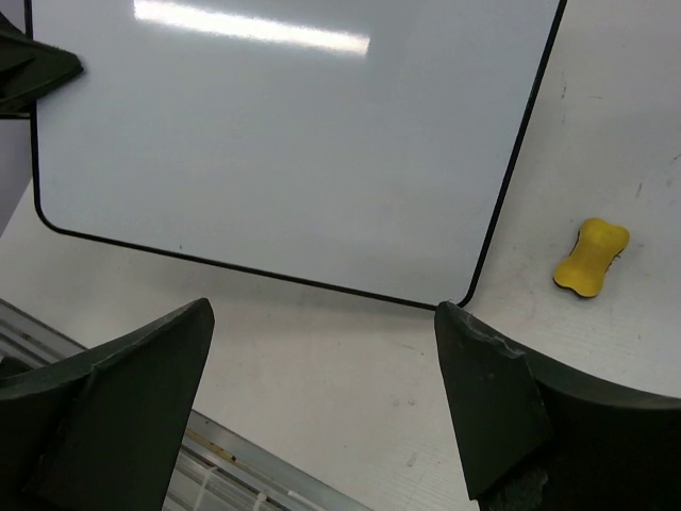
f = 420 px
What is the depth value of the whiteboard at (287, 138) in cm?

34.0 cm

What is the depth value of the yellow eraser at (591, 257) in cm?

37.0 cm

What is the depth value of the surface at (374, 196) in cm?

34.9 cm

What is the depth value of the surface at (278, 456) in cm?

44.0 cm

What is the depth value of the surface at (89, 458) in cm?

7.9 cm

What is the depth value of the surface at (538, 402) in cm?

7.2 cm

